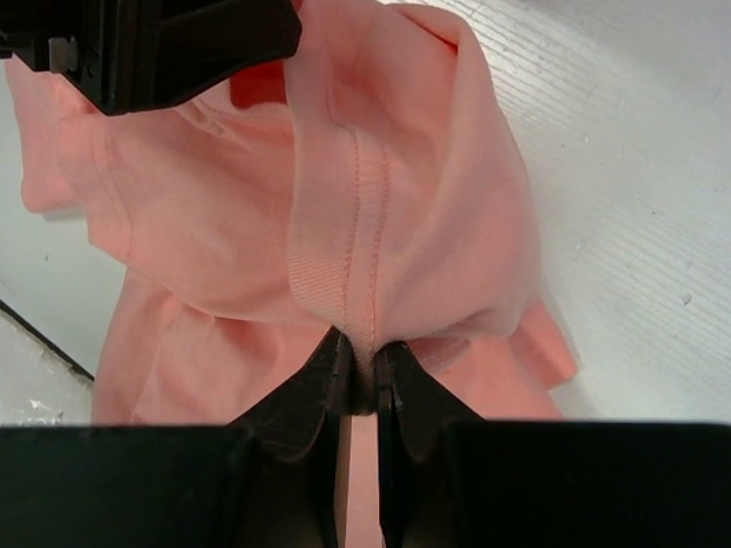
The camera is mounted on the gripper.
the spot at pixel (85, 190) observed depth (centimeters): 24.7
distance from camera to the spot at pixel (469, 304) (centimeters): 15.3
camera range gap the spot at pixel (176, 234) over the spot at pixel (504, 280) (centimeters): 8.5
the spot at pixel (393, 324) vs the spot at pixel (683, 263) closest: spot at pixel (393, 324)
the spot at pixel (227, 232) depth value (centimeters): 23.7
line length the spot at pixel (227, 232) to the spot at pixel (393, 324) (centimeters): 12.4
